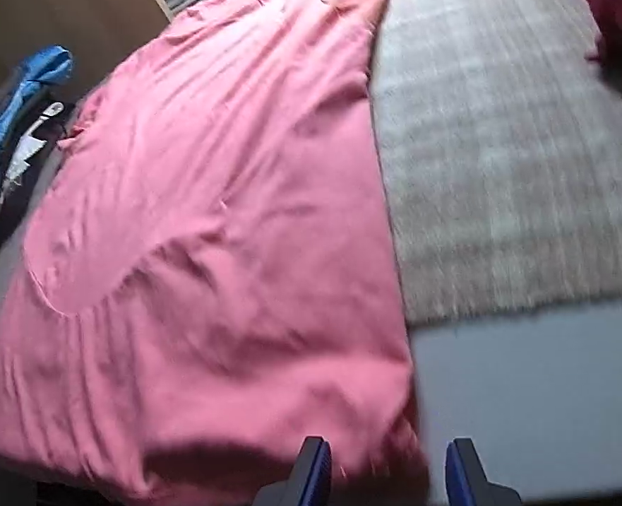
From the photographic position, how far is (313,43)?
29.6 cm

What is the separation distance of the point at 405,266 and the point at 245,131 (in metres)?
0.157

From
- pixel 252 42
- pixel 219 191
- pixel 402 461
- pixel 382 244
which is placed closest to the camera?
pixel 402 461

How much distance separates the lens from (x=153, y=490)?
19.0 centimetres

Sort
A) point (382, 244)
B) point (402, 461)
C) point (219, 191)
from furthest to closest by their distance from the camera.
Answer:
point (219, 191), point (382, 244), point (402, 461)

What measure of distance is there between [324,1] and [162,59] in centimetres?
24.0

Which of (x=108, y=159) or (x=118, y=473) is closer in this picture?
(x=118, y=473)

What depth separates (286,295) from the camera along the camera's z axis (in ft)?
0.603

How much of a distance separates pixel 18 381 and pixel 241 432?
0.288m

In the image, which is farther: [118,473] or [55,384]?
[55,384]

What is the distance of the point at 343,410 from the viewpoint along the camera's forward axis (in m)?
0.146

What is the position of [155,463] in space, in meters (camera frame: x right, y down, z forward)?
(-0.082, 0.100, 0.192)

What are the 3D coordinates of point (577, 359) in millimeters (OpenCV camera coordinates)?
(83, 31, 115)

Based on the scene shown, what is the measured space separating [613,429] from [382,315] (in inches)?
3.52

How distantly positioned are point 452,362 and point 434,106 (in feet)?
0.421

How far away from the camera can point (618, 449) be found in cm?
9.5

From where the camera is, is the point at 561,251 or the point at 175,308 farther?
the point at 175,308

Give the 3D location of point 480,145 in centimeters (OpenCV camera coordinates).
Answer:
(7.1, -4.9, 17.6)

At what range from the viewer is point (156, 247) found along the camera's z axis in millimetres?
255

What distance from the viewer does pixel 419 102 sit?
0.209 m

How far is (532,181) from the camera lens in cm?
15.5

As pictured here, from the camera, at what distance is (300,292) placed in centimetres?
18.1
